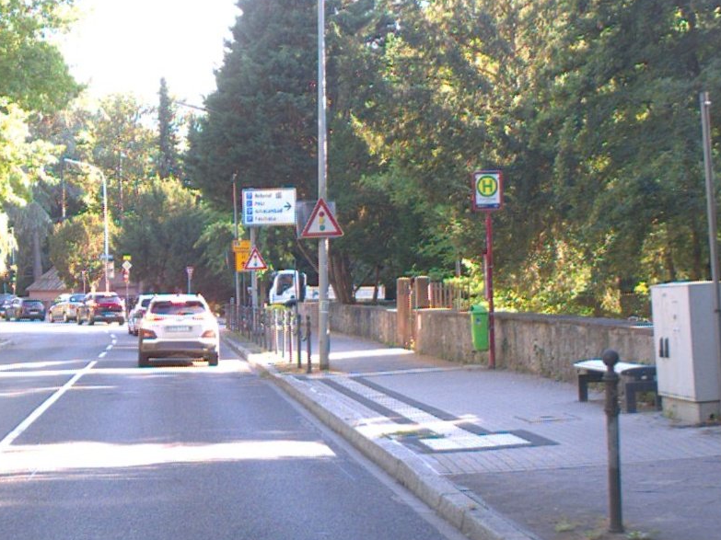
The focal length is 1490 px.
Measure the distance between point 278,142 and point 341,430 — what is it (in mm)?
40054

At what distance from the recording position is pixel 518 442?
553 inches

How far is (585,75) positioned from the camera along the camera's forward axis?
23864mm

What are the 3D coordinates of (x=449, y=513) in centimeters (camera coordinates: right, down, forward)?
(65, 171, 1101)

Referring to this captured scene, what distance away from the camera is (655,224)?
23159 mm

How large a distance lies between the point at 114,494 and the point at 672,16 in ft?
51.6

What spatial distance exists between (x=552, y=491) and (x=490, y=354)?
593 inches

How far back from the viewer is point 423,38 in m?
30.2

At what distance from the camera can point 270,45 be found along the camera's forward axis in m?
57.6

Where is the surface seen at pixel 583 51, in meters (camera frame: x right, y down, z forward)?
(3.82, -3.59, 26.30)

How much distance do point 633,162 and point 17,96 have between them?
1225 inches

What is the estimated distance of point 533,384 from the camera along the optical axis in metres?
21.2

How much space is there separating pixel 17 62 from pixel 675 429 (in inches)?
1571

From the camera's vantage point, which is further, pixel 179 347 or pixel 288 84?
pixel 288 84

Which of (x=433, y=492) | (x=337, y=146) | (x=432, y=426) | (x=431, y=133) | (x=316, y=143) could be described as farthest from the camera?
(x=316, y=143)

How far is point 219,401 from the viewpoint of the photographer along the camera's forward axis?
2249 centimetres

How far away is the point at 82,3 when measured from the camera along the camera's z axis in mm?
51836

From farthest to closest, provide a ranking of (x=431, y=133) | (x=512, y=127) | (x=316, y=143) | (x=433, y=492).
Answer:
1. (x=316, y=143)
2. (x=431, y=133)
3. (x=512, y=127)
4. (x=433, y=492)

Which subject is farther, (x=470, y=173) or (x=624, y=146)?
(x=470, y=173)

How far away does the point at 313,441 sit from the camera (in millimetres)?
16567

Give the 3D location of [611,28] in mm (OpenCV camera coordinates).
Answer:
(3860, -3569, 23556)

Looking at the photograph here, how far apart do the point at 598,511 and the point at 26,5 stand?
4179 centimetres

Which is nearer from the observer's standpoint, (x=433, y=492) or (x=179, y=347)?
(x=433, y=492)
